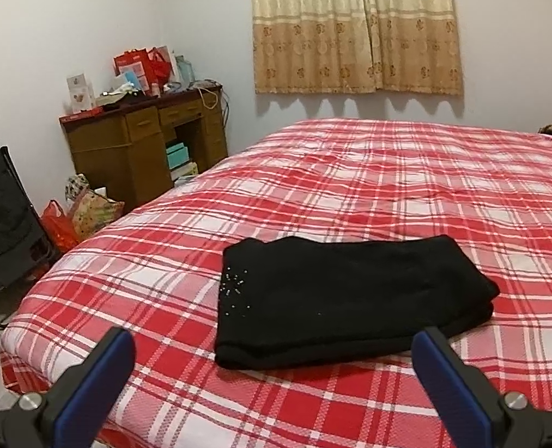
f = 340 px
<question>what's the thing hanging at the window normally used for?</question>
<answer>It's a curtain, used to block light and give privacy.</answer>
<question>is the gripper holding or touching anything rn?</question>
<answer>Nothing held, jaws are open.</answer>
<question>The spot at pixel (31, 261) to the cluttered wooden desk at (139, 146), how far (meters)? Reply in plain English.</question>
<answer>The distance is about 0.92 m.</answer>
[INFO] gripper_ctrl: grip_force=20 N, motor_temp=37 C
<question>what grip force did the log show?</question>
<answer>The log shows a grip force of 20 N.</answer>
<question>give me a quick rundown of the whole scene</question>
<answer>It's a bedroom with a red and white plaid cover over a large bed and a folded black garment or cloth lying on it. A wooden desk with bags and boxes on top stands in the back left corner, and patterned beige curtains hang on the back wall. Two dark blue gripper fingers show at the bottom edge.</answer>
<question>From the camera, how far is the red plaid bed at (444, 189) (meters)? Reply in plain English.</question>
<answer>The red plaid bed at (444, 189) sits about 0.65 m away.</answer>
